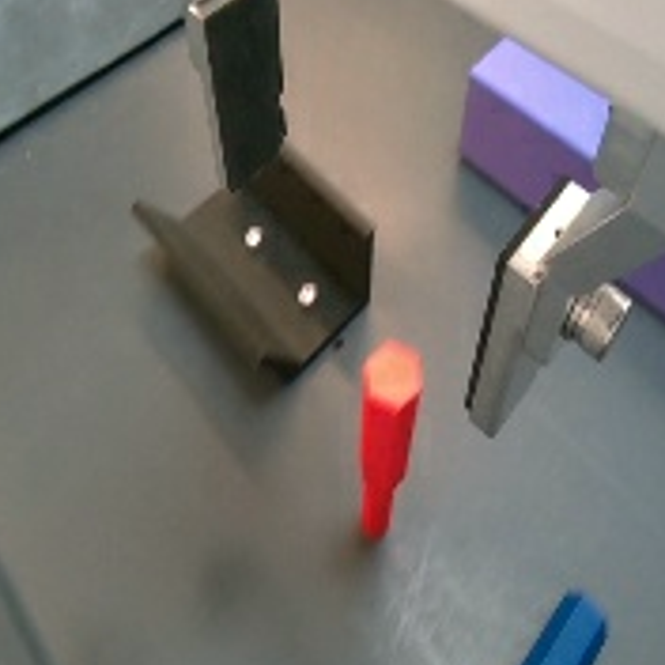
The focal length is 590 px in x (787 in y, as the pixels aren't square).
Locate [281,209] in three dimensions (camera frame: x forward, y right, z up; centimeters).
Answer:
(38.6, -3.3, 5.9)

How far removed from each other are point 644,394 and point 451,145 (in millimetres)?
187

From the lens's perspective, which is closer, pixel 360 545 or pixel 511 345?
pixel 511 345

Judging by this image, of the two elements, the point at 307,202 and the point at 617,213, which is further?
the point at 307,202

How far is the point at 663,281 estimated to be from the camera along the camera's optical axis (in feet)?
1.150

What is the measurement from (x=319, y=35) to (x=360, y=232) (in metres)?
0.222

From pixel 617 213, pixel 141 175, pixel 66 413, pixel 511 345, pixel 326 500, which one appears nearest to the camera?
pixel 617 213

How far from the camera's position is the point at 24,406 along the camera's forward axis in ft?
1.097

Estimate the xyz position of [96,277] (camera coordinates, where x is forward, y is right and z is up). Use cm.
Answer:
(37.9, -15.2, 2.6)

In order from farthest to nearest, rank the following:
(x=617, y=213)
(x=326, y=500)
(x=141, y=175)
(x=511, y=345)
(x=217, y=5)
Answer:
(x=141, y=175) > (x=326, y=500) > (x=217, y=5) > (x=511, y=345) > (x=617, y=213)

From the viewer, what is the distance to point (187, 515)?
30.3 centimetres

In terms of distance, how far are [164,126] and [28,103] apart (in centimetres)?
10.1

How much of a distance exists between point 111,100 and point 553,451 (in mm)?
372

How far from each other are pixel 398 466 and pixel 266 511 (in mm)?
88

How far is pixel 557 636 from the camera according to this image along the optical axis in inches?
10.09

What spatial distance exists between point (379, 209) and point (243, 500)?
0.593ft

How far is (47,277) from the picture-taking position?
14.94 inches

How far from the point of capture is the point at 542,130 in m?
0.367

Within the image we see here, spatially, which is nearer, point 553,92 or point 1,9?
point 553,92

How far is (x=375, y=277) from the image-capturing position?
1.244 feet

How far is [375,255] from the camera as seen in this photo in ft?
1.272

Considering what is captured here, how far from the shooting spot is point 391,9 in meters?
0.517

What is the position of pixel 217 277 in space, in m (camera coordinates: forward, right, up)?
(0.351, -0.068, 0.024)
